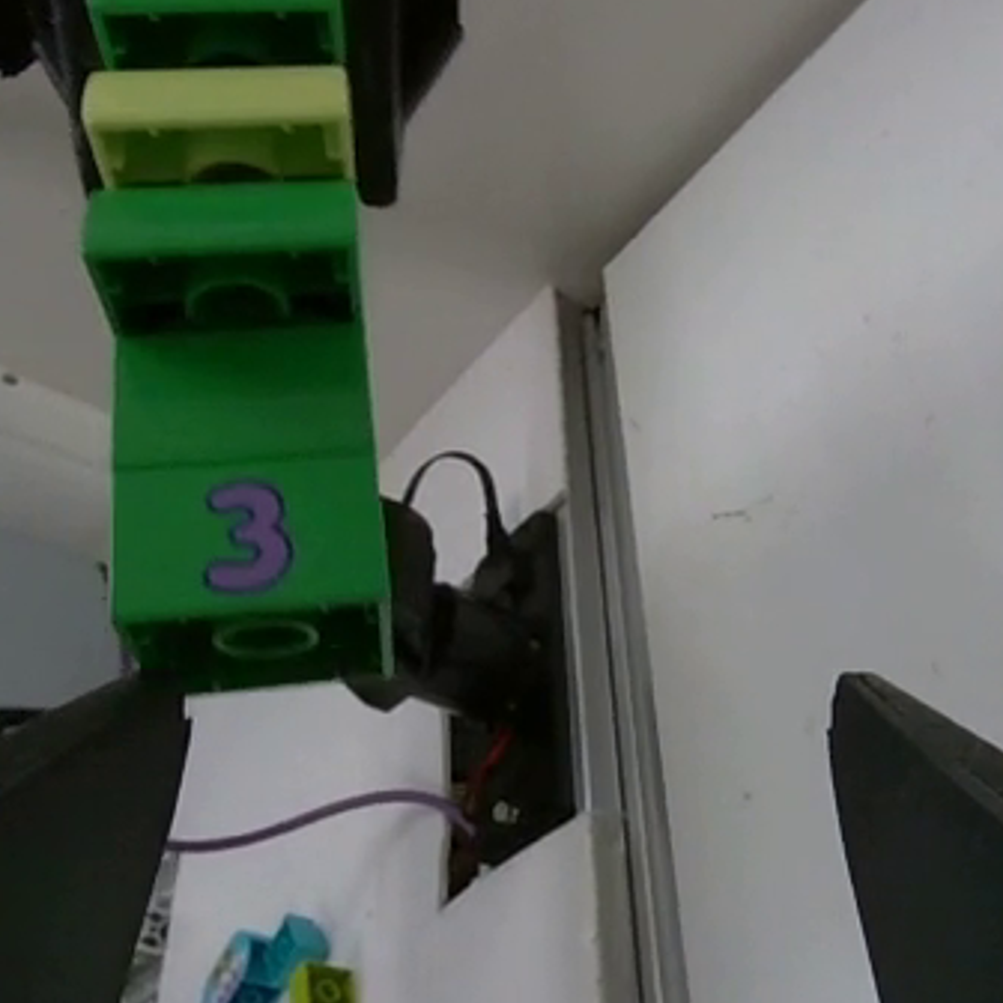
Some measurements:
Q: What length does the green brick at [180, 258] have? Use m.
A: 0.031 meters
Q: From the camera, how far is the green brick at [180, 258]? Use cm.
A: 13.6 centimeters
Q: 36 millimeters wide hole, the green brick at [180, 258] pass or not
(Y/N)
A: Y
